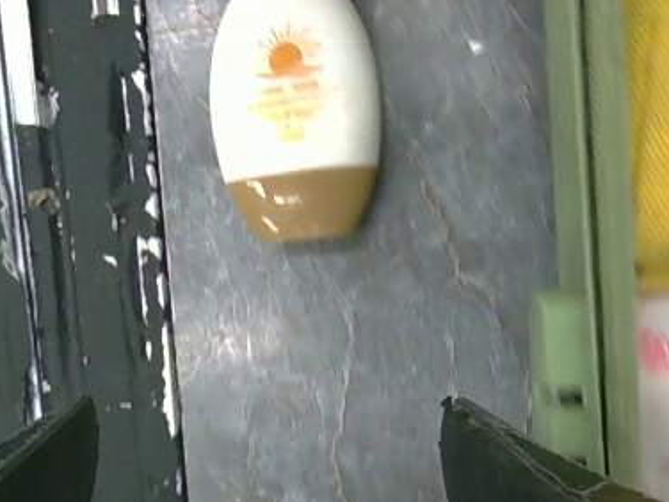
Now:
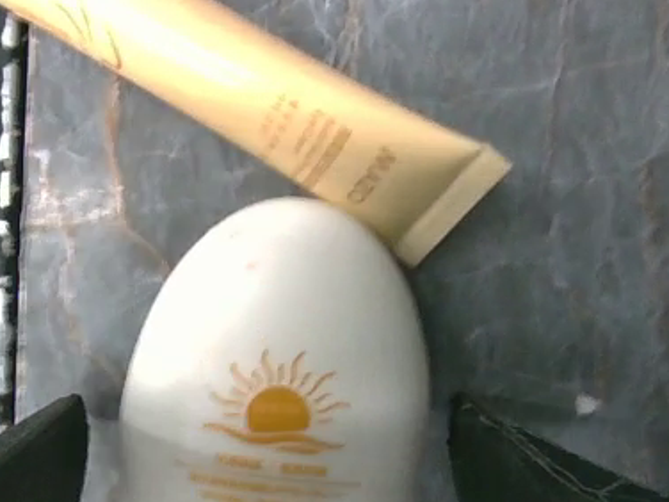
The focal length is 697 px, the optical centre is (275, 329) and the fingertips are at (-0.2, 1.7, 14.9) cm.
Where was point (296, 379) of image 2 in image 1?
[289, 35]
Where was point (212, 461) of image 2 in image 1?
[257, 96]
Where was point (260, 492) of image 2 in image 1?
[285, 104]
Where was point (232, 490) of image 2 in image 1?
[270, 108]
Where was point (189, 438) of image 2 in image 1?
[243, 90]
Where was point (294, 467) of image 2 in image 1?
[300, 84]
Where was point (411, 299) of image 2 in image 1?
out of view
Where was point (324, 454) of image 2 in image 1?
[313, 73]
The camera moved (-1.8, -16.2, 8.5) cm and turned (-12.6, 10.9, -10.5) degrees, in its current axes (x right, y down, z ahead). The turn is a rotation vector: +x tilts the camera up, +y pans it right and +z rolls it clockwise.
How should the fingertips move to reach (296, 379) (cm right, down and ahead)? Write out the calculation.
Match in image 1: (289, 35)
Lens distortion: small
Corrected for the turn = (289, 35) rotated by (12.6, -10.9, 10.5) degrees = (225, -174)
Disparity in y = -174 - 379 = -553 px
Pixels from centre = -174 - 329 = -503 px
Depth = (focal length * move down - pixels from centre * move ahead) / disparity = (697 * (-16.2) - (-503) * 8.5) / (-553) = (-11291.4 - (-4275.5)) / (-553) = -7015.9 / (-553) = 12.7 cm
Right of the camera = (x - centre x) * depth / focal length = (296 - 275) * 12.7 / 697 = 0.4 cm
Down from the camera = (y - centre y) * depth / focal length = (379 - 329) * 12.7 / 697 = 0.9 cm
Offset = (right, down, depth) - fingertips = (0.4, 0.9, 12.7) - (-0.2, 1.7, 14.9) = (0.6, -0.8, -2.2) cm
Is that point where the fingertips would close? no
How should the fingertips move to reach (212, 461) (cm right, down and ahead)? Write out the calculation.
Match in image 1: (257, 96)
Lens distortion: small
Corrected for the turn = (257, 96) rotated by (12.6, -10.9, 10.5) degrees = (177, -109)
Disparity in y = -109 - 461 = -570 px
Pixels from centre = -109 - 329 = -438 px
Depth = (focal length * move down - pixels from centre * move ahead) / disparity = (697 * (-16.2) - (-438) * 8.5) / (-570) = (-11291.4 - (-3723)) / (-570) = -7568.4 / (-570) = 13.3 cm
Right of the camera = (x - centre x) * depth / focal length = (212 - 275) * 13.3 / 697 = -1.2 cm
Down from the camera = (y - centre y) * depth / focal length = (461 - 329) * 13.3 / 697 = 2.5 cm
Offset = (right, down, depth) - fingertips = (-1.2, 2.5, 13.3) - (-0.2, 1.7, 14.9) = (-1.0, 0.8, -1.6) cm
Is that point where the fingertips would close? yes
